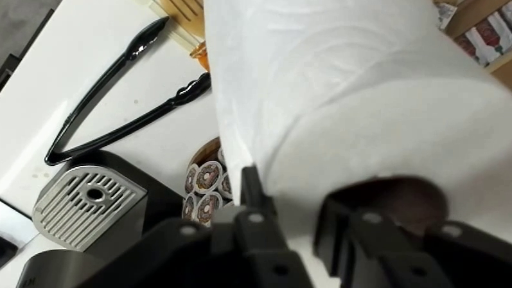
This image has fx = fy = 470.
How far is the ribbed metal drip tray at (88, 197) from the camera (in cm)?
78.3
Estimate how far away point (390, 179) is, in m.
0.145
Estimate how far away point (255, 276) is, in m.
0.097
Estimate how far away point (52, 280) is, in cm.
53.6
